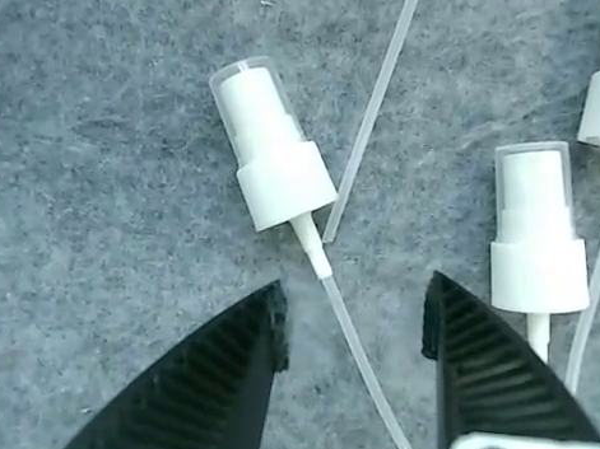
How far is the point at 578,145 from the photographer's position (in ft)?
0.493

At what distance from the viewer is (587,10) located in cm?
14.6

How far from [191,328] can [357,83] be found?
0.270 feet

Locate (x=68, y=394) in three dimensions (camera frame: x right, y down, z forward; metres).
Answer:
(-0.067, 0.049, 0.169)

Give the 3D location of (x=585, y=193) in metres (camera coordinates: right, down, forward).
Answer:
(0.076, -0.008, 0.152)

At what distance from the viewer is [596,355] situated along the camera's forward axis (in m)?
0.157

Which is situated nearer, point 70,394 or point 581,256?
point 581,256

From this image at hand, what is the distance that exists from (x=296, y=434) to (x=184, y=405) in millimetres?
81

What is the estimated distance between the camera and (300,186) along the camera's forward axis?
0.139 m

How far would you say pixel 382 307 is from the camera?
0.524 ft

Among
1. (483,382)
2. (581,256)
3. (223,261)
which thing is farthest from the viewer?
(223,261)

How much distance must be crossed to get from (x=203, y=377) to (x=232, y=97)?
0.228 feet

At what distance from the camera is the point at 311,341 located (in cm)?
16.2

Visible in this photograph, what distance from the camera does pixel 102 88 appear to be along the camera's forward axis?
15.7cm

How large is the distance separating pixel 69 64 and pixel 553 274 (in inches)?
5.35

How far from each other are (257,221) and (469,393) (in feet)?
0.220

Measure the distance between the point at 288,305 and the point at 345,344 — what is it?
1.9 cm

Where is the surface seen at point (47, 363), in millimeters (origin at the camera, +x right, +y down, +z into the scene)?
(-72, 40, 168)

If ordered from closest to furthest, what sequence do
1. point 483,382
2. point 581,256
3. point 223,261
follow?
1. point 483,382
2. point 581,256
3. point 223,261

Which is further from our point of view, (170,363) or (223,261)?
(223,261)

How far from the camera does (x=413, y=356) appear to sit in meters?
0.161

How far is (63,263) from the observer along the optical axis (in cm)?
16.4

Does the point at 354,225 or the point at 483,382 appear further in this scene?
the point at 354,225
